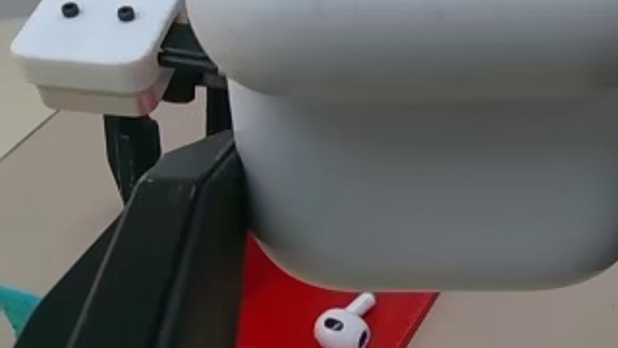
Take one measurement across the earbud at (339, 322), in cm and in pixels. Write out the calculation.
Physical size ~ 1.6 cm
Endpoints: (319, 319), (367, 326)
Size in pixels = sqrt((367 - 319)**2 + (326 - 319)**2) = 49 px
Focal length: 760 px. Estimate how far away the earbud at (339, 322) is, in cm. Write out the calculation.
Distance = focal length * physical size / size in pixels = 760 * 1.6 / 49 = 24.8 cm
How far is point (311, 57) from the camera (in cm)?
7.4
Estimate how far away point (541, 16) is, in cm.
7.1
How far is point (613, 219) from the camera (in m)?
0.09
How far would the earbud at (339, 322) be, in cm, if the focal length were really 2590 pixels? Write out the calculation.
Distance = focal length * physical size / size in pixels = 2590 * 1.6 / 49 = 84.6 cm
